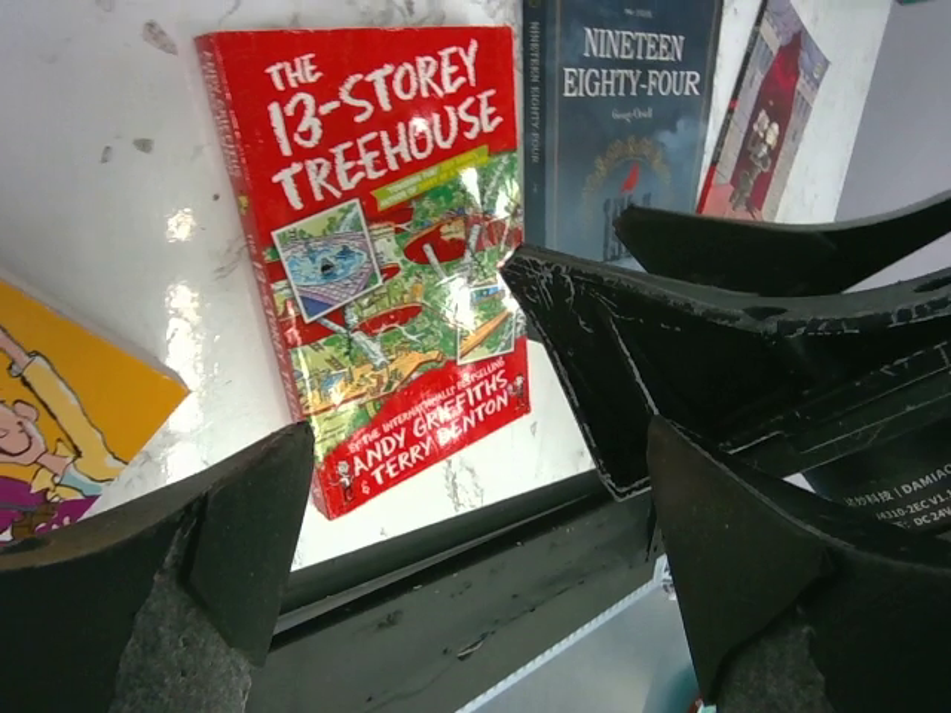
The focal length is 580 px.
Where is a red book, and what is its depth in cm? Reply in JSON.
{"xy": [387, 253], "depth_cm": 24.5}
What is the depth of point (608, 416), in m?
0.175
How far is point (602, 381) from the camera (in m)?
0.173
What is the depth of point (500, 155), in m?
0.270
